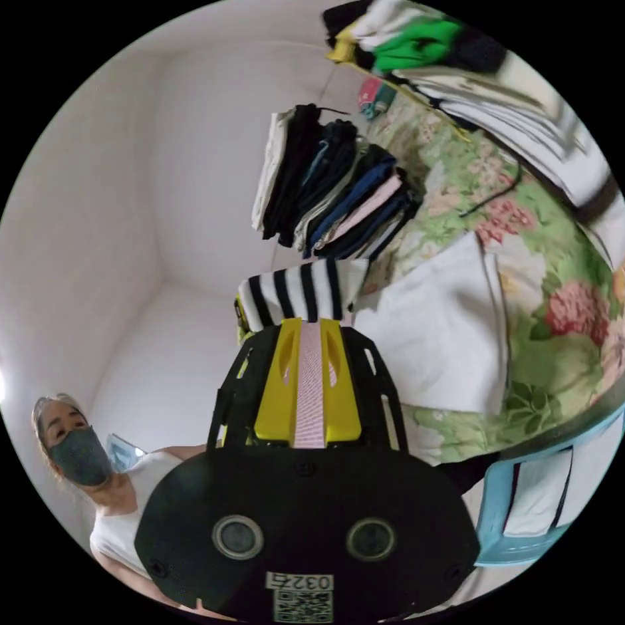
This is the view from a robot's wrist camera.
**Question:** Any idea how far the spot at pixel (455, 191) is from the spot at pixel (151, 280)?
A. 2.69 meters
B. 1.70 meters
**Answer:** A.

**Question:** Need depth of the spot at pixel (246, 233) from the camera.
A. 1.55 meters
B. 0.82 meters
**Answer:** A.

**Question:** What's the depth to the spot at pixel (427, 331)?
A. 0.59 meters
B. 0.24 meters
C. 0.37 meters
**Answer:** B.

**Question:** Please identify which of the spot at pixel (247, 249) and the spot at pixel (455, 191) is nearest the camera.
A. the spot at pixel (247, 249)
B. the spot at pixel (455, 191)
**Answer:** B.

**Question:** The spot at pixel (247, 249) and the spot at pixel (206, 379): distance?
A. 2.03 meters
B. 1.31 meters
C. 0.85 meters
**Answer:** B.

**Question:** Find the depth of the spot at pixel (206, 379).
A. 0.83 meters
B. 1.58 meters
**Answer:** B.

**Question:** Depth of the spot at pixel (229, 208) from the viewer?
A. 0.54 meters
B. 1.36 meters
C. 0.86 meters
D. 2.18 meters
**Answer:** B.

